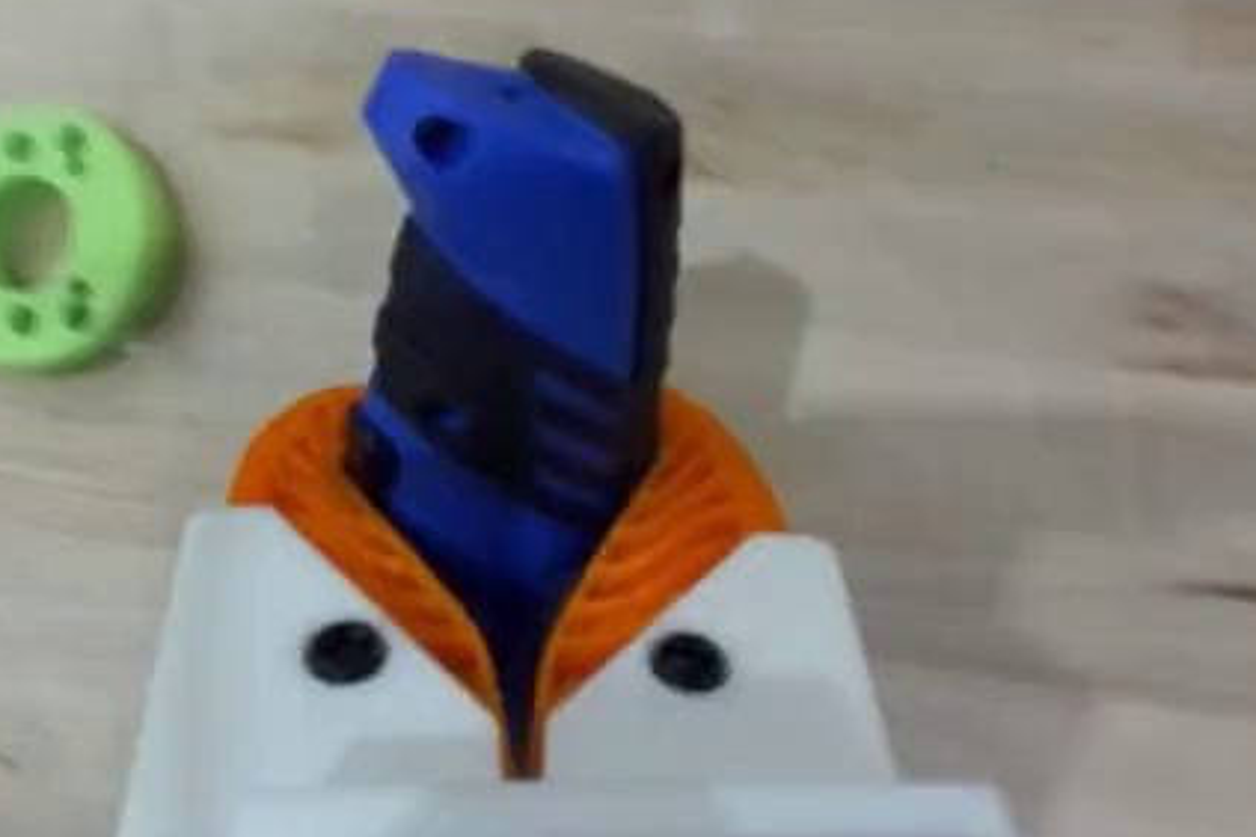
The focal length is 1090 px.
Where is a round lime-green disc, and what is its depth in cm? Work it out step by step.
Pixel: (28, 149)
Endpoints: (44, 105), (44, 369)
Apparent span = 369 - 105 = 264 px
Physical span ≈ 9.2 cm
Depth = focal length * physical span / apparent span = 1090 * 9.2 / 264 = 38.0 cm
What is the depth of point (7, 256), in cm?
37.9
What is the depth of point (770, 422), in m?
0.34
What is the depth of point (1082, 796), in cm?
31.2
